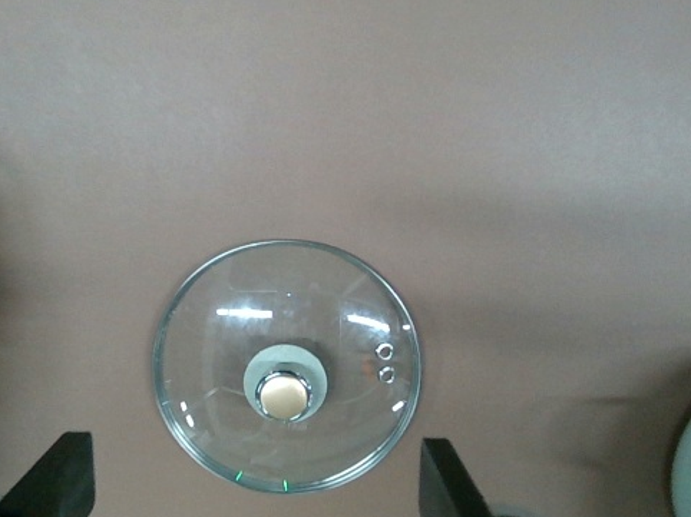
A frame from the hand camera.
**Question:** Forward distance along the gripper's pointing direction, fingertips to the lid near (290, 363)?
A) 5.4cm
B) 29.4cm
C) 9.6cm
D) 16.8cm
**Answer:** B

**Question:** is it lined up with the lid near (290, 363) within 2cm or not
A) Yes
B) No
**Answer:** B

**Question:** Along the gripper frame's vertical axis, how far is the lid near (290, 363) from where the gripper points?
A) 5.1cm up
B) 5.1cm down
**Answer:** B

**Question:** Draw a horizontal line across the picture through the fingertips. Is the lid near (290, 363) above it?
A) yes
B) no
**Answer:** A

